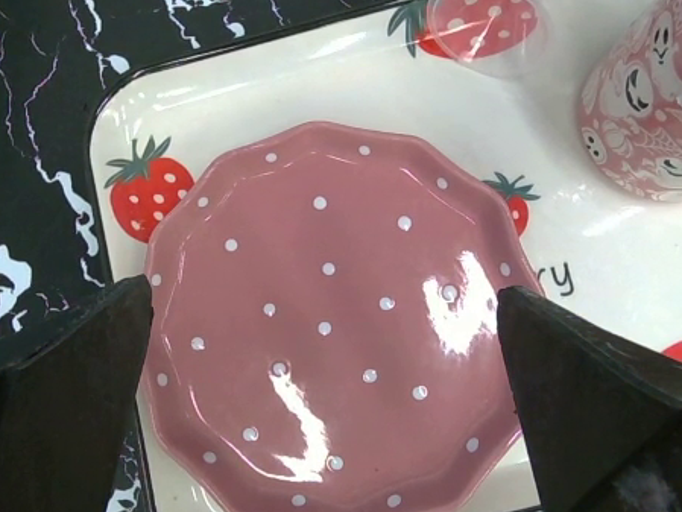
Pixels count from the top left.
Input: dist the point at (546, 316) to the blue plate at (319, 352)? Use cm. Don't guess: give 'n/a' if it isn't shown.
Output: n/a
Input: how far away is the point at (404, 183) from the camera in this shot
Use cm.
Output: 29.8 centimetres
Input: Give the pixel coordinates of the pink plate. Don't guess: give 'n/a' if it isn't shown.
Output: (301, 213)
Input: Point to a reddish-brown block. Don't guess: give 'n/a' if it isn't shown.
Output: n/a
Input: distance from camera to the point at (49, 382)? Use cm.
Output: 9.3 centimetres
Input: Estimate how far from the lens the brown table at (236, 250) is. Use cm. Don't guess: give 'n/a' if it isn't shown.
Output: n/a
